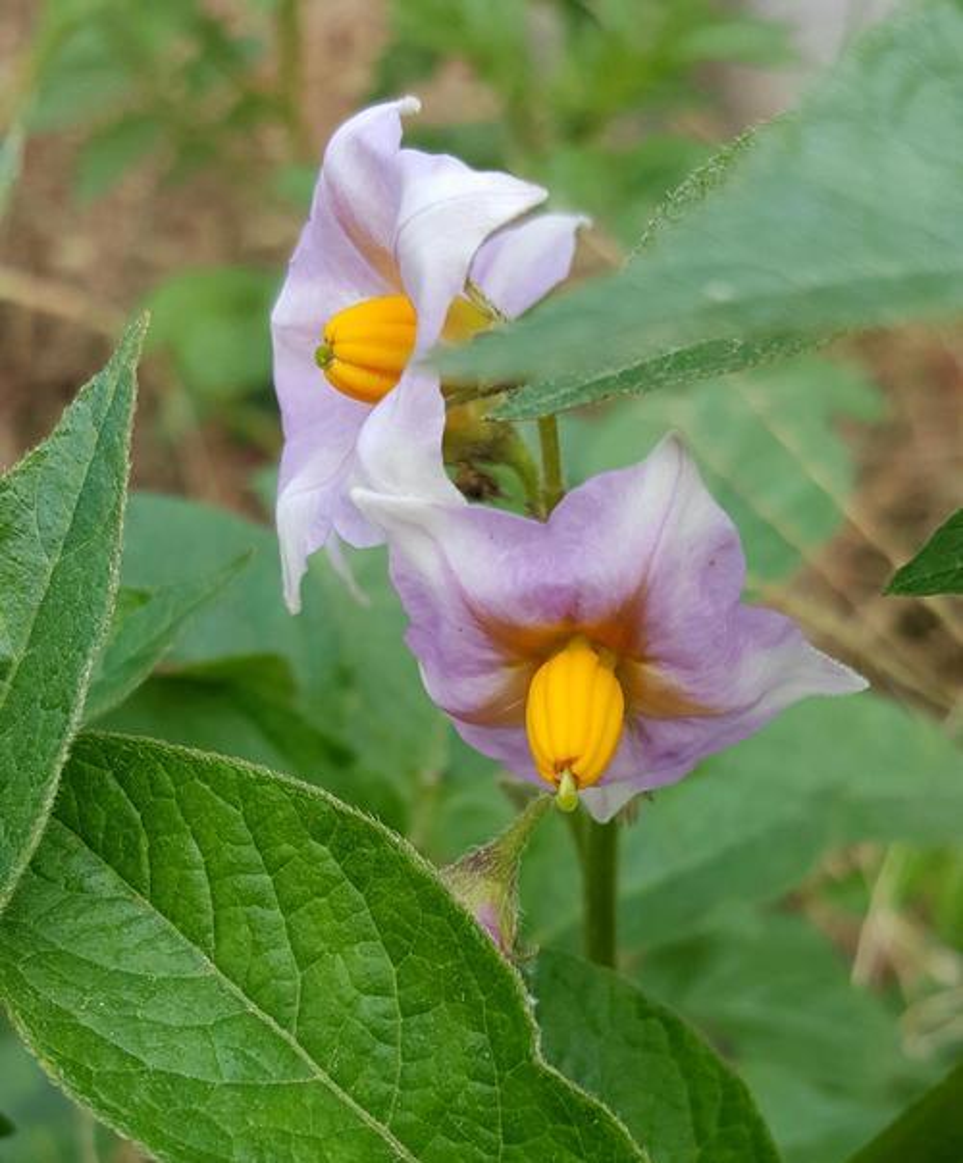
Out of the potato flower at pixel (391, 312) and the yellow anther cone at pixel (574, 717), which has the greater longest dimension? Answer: The potato flower
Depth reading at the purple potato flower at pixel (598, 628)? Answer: ~172 mm
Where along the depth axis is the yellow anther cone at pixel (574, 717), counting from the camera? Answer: ~169 mm
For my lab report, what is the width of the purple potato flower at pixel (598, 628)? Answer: ~30 mm
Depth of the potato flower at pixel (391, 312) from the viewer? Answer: ~179 mm
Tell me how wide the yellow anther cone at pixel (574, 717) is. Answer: ~6 mm
